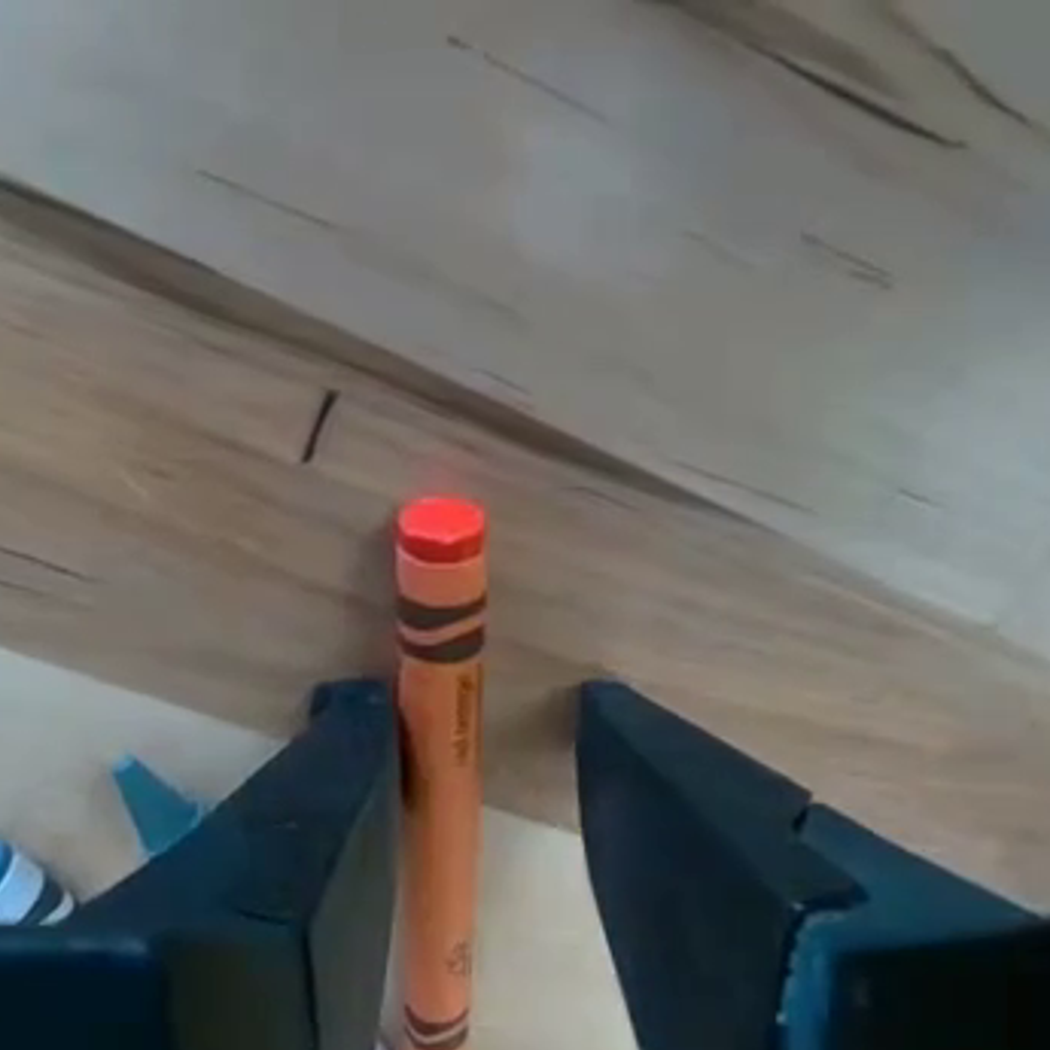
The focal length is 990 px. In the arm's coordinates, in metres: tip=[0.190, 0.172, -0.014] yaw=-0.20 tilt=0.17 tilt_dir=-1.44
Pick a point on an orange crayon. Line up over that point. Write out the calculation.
Orange crayon: pixel (442, 521)
Where the gripper would land: (501, 714)
Error right in the picture: about -0.007 m
Error up in the picture: about 0.026 m
Picture right, in the arm's axes = (cos(yaw), sin(yaw)) = (cos(-0.20), sin(-0.20)) = (0.980, -0.199)
Picture up, in the arm's axes = (-sin(yaw), cos(yaw)) = (0.199, 0.980)
Move = error right * picture right + error up * picture up = -0.007 * (0.980, -0.199) + 0.026 * (0.199, 0.980) = (-0.002, 0.027) m
New position = tip + move = (0.190, 0.172) + (-0.002, 0.027) = (0.188, 0.199) m
Distance to move = sqrt((-0.002)^2 + 0.027^2) = 0.027 m
Lined up to begin with (within 0.02 m)? 0.027 >= 0.02, so no
